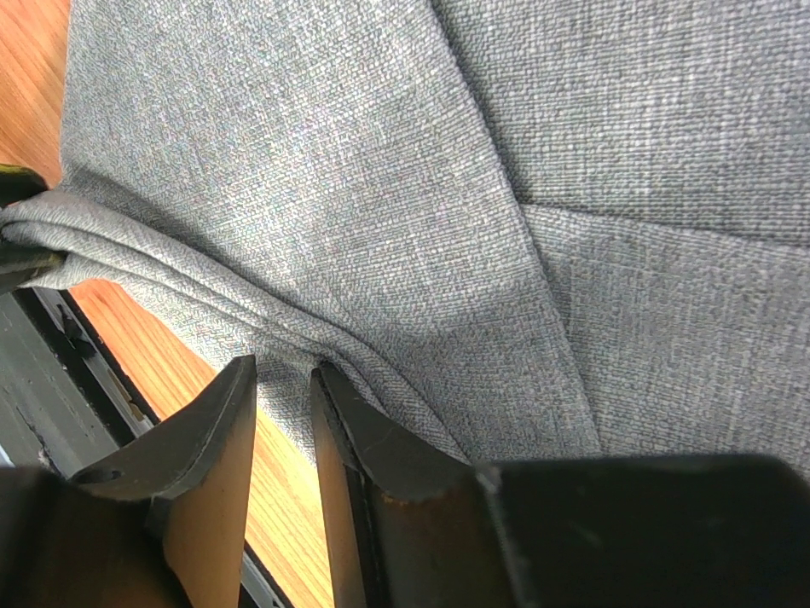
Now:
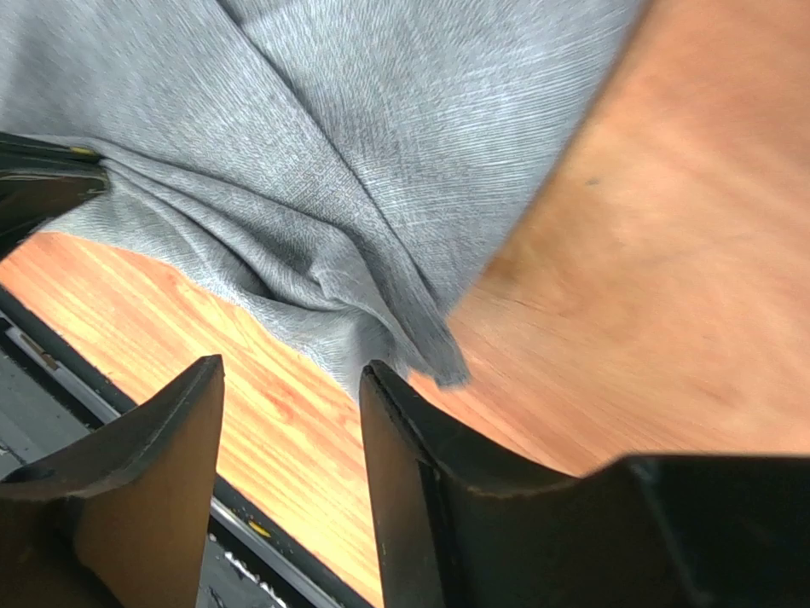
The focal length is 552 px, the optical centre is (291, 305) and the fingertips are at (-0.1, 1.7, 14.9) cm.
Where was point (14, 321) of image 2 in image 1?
[98, 349]
